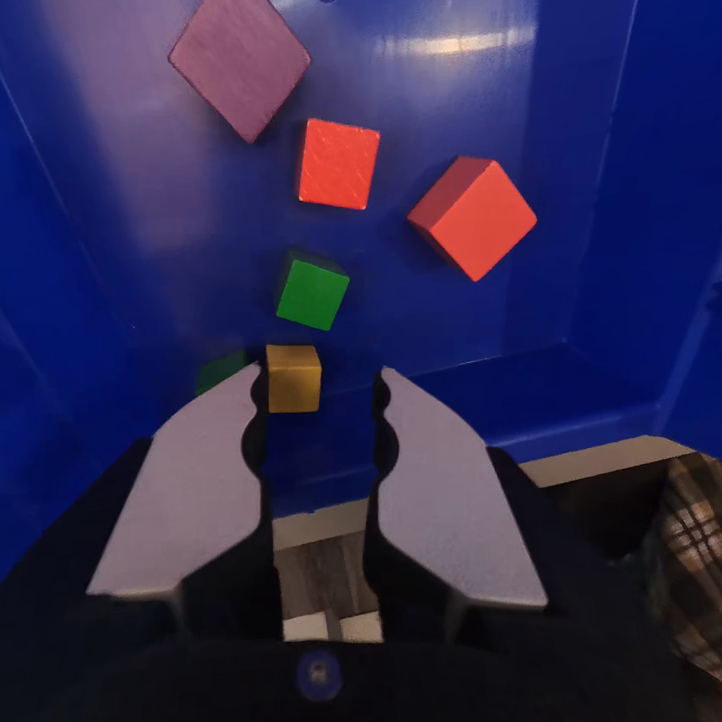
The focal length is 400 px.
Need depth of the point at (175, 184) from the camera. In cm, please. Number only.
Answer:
12.8
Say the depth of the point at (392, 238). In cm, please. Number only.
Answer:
15.2
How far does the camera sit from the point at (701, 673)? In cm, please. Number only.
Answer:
30.0
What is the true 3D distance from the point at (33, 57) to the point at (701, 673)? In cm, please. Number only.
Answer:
50.1
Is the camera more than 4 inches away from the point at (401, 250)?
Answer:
Yes.
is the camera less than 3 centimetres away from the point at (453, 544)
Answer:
No.
